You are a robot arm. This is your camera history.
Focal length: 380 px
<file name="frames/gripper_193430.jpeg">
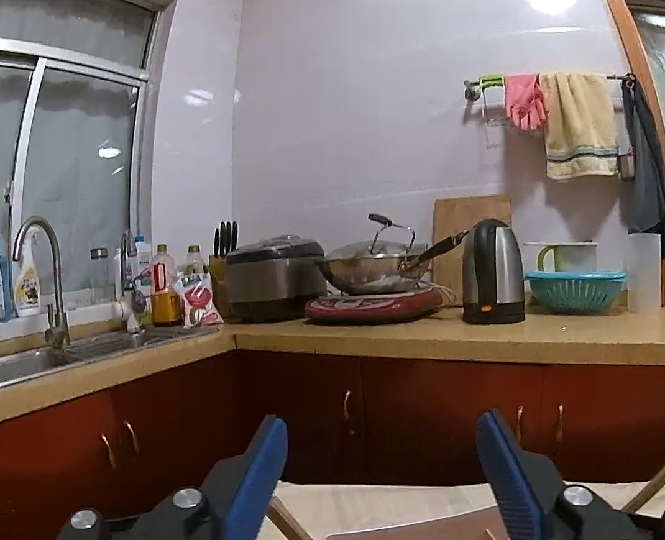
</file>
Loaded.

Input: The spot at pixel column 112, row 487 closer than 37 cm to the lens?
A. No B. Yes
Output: A.
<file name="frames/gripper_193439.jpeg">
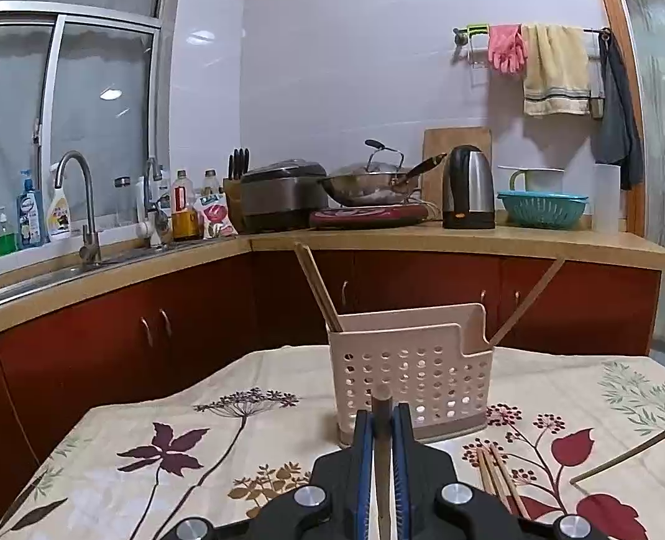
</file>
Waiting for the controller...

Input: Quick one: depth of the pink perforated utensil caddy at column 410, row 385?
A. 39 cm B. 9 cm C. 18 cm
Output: A.
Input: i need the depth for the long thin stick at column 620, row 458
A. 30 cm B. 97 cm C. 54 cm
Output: A.
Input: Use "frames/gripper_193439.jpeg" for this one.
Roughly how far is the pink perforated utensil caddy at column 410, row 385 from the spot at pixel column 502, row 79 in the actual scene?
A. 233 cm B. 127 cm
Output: B.
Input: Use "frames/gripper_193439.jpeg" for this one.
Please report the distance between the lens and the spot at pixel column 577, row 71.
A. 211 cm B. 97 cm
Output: B.
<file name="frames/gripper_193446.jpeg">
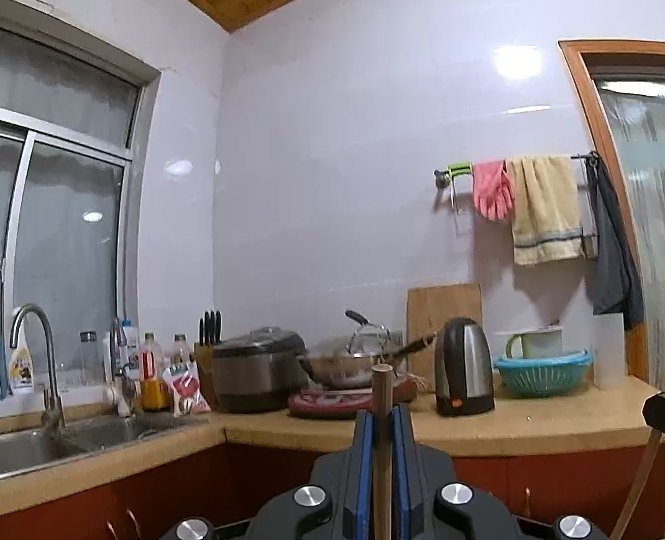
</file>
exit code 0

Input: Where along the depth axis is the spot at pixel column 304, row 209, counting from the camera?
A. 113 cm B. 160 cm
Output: B.
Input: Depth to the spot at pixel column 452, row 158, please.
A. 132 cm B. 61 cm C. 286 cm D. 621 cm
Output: A.
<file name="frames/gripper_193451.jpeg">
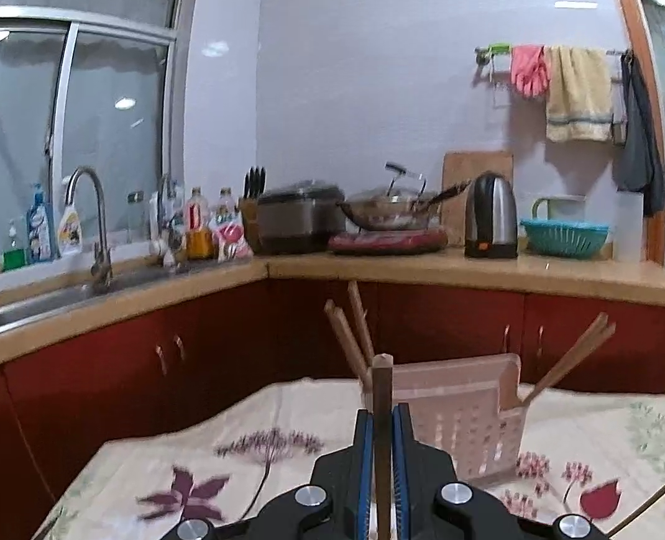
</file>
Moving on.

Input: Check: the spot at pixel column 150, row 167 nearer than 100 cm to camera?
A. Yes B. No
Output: B.
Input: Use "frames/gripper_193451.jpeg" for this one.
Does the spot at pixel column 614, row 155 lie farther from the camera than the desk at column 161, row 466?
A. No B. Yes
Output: B.
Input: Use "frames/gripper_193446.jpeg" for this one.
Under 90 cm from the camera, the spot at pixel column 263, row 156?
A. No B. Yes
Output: A.
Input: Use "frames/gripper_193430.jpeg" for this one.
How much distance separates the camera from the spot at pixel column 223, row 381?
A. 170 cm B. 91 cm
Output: B.
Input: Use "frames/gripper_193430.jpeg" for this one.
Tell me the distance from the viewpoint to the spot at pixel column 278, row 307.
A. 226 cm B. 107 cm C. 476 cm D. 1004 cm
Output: B.
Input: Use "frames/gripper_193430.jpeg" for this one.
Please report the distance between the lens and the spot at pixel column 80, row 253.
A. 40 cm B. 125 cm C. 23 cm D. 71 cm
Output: B.
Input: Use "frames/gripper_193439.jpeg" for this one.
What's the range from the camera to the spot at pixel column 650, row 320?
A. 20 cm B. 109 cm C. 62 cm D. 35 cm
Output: C.
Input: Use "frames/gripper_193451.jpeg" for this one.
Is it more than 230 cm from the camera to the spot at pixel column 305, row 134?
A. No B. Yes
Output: A.
